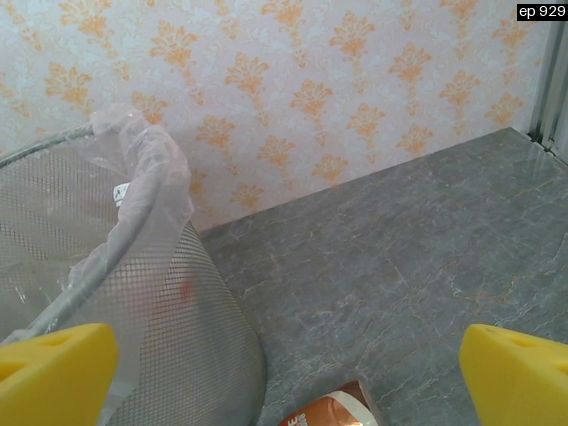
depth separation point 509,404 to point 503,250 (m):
0.336
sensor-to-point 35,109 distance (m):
0.439
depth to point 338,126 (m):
0.517
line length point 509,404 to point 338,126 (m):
0.473
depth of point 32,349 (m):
0.074
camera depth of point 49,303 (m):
0.364
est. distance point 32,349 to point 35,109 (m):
0.480
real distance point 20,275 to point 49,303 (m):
0.042
